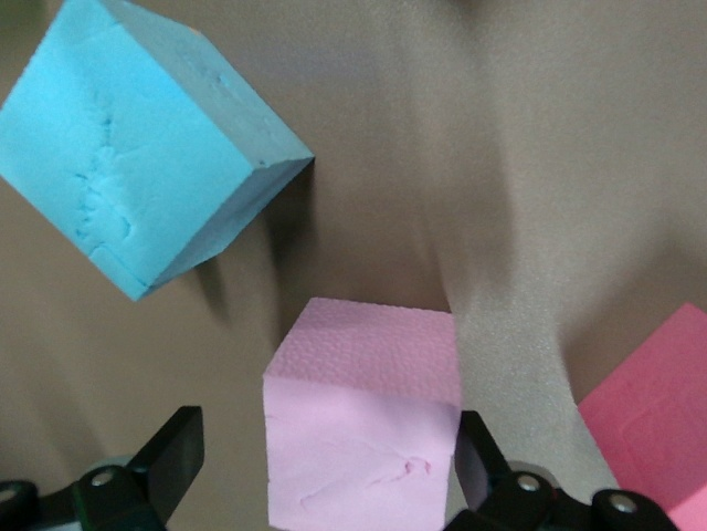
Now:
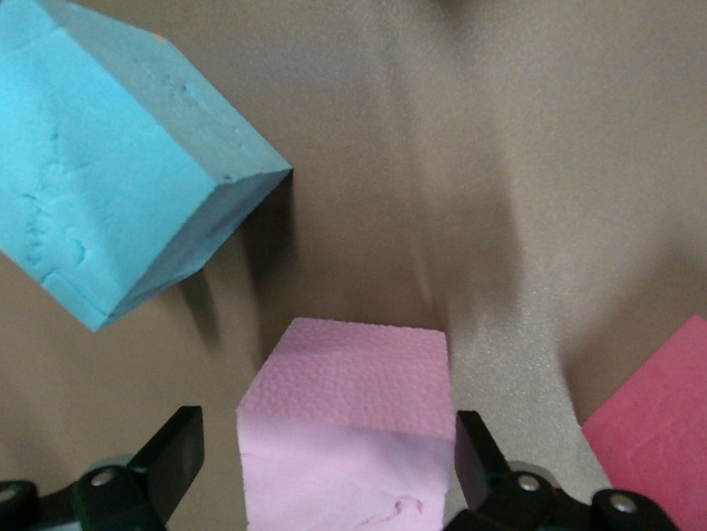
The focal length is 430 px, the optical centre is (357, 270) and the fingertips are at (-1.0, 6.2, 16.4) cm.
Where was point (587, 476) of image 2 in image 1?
[581, 452]
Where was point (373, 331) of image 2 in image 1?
[386, 311]
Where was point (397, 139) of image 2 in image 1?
[413, 131]
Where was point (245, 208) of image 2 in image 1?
[271, 193]
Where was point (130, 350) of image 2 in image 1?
[156, 325]
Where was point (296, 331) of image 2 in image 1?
[314, 309]
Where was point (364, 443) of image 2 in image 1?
[378, 408]
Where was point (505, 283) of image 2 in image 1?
[510, 269]
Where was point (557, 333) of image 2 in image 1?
[557, 317]
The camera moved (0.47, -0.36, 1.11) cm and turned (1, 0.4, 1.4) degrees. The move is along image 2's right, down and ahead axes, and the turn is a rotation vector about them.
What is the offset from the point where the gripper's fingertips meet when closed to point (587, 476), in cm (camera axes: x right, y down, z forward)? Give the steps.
In image 1: (581, 452)
Lens distortion: small
Corrected for the turn = (581, 452) rotated by (-1, -0.4, -1.4) degrees = (583, 455)
Disparity in y = 455 - 476 = -21 px
Pixels from centre = 455 - 270 = 185 px
Depth = (focal length * move down - pixels from centre * move ahead) / disparity = (430 * (-0.36) - 185 * 1.11) / (-21) = (-154.8 - 205.35) / (-21) = -360.15 / (-21) = 17.1 cm
Right of the camera ~ 9.3 cm
Down from the camera ~ 8.3 cm
From the fingertips = (right, down, depth) - fingertips = (9.3, 8.3, 17.1) - (-1.0, 6.2, 16.4) = (10.3, 2.1, 0.7) cm
Would closing now pinch that exact spot? no
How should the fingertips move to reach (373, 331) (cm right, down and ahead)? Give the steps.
In image 1: (386, 311)
Lens distortion: small
Corrected for the turn = (386, 311) rotated by (-1, -0.4, -1.4) degrees = (384, 318)
Disparity in y = 318 - 331 = -13 px
Pixels from centre = 318 - 270 = 48 px
Depth = (focal length * move down - pixels from centre * move ahead) / disparity = (430 * (-0.36) - 48 * 1.11) / (-13) = (-154.8 - 53.28) / (-13) = -208.08 / (-13) = 16.0 cm
Right of the camera = (x - centre x) * depth / focal length = (373 - 357) * 16.0 / 430 = 0.6 cm
Down from the camera = (y - centre y) * depth / focal length = (331 - 270) * 16.0 / 430 = 2.3 cm
From the fingertips = (right, down, depth) - fingertips = (0.6, 2.3, 16.0) - (-1.0, 6.2, 16.4) = (1.6, -3.9, -0.4) cm
Would closing now pinch that exact spot? no
